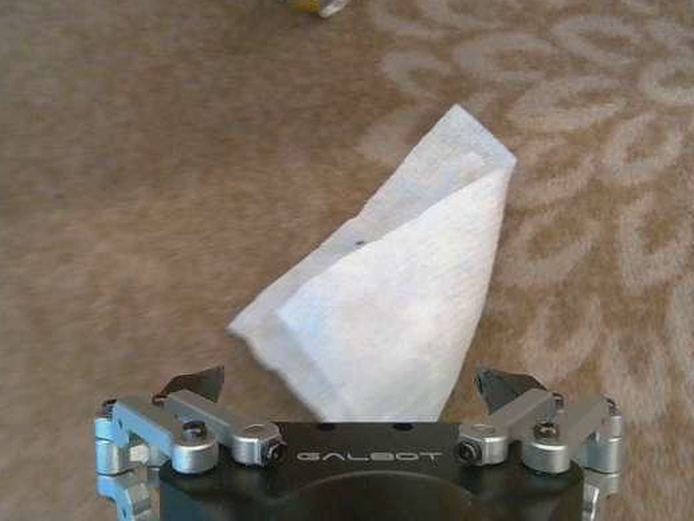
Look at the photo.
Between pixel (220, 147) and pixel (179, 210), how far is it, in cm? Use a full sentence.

The distance separating pixel (179, 210) and pixel (220, 147) is roughly 4.4 centimetres.

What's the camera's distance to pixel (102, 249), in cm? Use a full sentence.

The camera is separated from pixel (102, 249) by 27.7 centimetres.

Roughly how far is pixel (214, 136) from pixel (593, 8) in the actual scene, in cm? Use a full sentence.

From pixel (214, 136) to pixel (593, 8) it is 23.8 centimetres.

